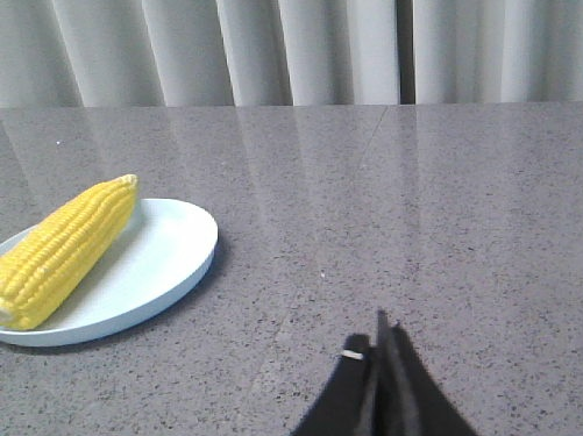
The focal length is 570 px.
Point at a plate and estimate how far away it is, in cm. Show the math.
Location: (161, 255)
Edges: (54, 345), (204, 209)
Span in pixels = sqrt((204 - 54)**2 + (345 - 209)**2) = 202 px
Physical span ~ 16.3 cm
Depth = focal length * physical span / span in pixels = 570 * 16.3 / 202 = 46.0 cm
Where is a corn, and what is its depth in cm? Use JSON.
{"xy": [44, 266], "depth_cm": 39.8}
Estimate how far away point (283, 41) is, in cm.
79.4
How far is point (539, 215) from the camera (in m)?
0.49
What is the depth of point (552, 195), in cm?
51.9
